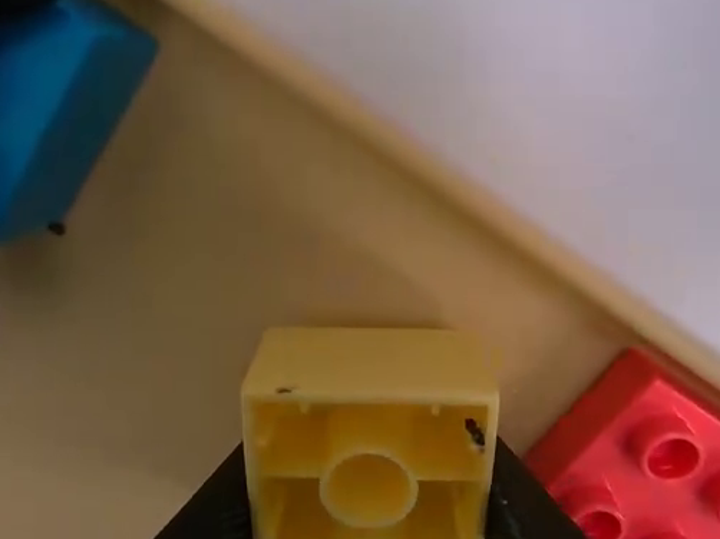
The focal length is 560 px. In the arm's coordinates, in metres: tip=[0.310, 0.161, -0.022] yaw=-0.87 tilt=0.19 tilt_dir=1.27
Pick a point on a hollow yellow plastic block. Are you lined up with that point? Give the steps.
Hollow yellow plastic block: at (370, 367)
Where the gripper would land: (367, 463)
Error right in the picture ≈ 0.002 m
Error up in the picture ≈ 0.024 m
Picture right, in the arm's axes = (cos(yaw), sin(yaw)) = (cos(-0.87), sin(-0.87)) = (0.645, -0.764)
Picture up, in the arm's axes = (-sin(yaw), cos(yaw)) = (0.764, 0.645)
Move = error right × picture right + error up × picture up = 0.002 × (0.645, -0.764) + 0.024 × (0.764, 0.645) = (0.020, 0.014) m
New position = tip + move = (0.310, 0.161) + (0.020, 0.014) = (0.330, 0.175) m
Length of the move = √(0.020² + 0.014²) = 0.024 m
Lined up (within 0.02 m)? 0.024 ≥ 0.02, so no
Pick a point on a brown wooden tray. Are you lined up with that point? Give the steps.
Brown wooden tray: at (254, 228)
Where the gripper would land: (367, 463)
Error right in the picture ≈ -0.018 m
Error up in the picture ≈ 0.040 m
Picture right, in the arm's axes = (cos(yaw), sin(yaw)) = (cos(-0.87), sin(-0.87)) = (0.645, -0.764)
Picture up, in the arm's axes = (-sin(yaw), cos(yaw)) = (0.764, 0.645)
Move = error right × picture right + error up × picture up = -0.018 × (0.645, -0.764) + 0.040 × (0.764, 0.645) = (0.019, 0.040) m
New position = tip + move = (0.310, 0.161) + (0.019, 0.040) = (0.329, 0.201) m
Length of the move = √(0.019² + 0.040²) = 0.044 m
Lined up (within 0.02 m)? 0.044 ≥ 0.02, so no
